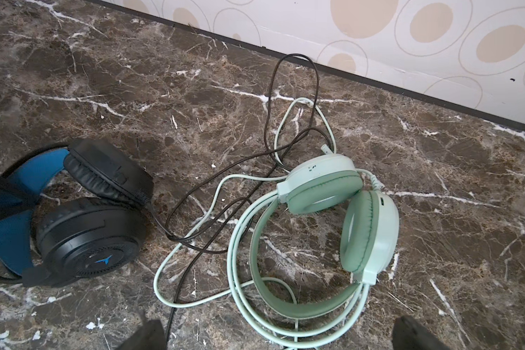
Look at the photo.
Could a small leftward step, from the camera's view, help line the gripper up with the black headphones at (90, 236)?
yes
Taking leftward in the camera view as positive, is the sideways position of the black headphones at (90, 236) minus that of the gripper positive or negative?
positive
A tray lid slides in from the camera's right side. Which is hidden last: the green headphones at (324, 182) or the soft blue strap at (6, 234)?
the soft blue strap
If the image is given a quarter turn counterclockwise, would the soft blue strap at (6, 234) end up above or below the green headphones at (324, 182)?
below
